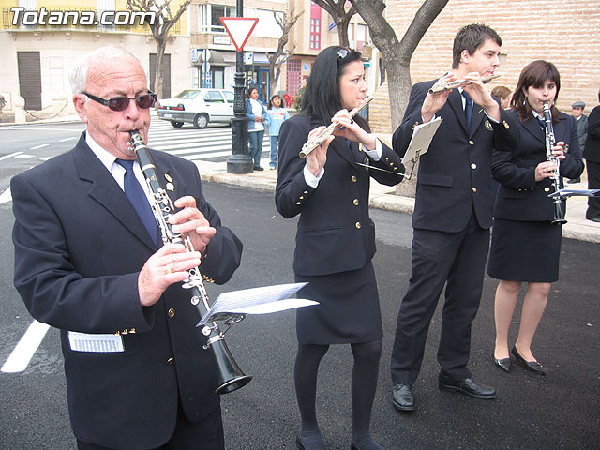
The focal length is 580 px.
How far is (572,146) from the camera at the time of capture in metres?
4.02

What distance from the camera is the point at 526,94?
388 centimetres

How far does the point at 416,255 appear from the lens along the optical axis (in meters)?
3.50

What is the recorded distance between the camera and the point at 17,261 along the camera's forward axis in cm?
179

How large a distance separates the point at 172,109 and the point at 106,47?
2289 centimetres

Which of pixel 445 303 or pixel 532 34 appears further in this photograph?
pixel 532 34

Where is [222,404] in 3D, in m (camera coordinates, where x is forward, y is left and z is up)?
(3.58, 0.48, -1.12)

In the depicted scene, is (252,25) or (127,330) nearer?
(127,330)

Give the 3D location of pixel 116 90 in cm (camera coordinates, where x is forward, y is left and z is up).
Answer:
(186, 59, 43)

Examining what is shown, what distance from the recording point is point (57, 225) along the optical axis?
1785mm

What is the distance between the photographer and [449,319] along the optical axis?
3586mm

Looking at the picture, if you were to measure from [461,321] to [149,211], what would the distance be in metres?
2.30

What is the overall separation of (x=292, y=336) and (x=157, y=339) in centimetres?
270

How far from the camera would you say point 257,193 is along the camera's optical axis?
10.8 metres

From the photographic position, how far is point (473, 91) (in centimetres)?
314

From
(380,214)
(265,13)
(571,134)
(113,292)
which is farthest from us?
(265,13)

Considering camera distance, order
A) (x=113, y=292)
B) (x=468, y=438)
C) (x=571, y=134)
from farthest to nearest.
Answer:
(x=571, y=134)
(x=468, y=438)
(x=113, y=292)

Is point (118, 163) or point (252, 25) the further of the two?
point (252, 25)

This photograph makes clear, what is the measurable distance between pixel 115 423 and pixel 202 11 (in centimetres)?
4469

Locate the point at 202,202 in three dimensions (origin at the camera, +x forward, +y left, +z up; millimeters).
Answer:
(2148, 366, 82)

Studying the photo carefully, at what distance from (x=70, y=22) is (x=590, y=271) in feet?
122

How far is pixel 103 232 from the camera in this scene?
5.98ft

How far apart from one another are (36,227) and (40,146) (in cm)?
1713
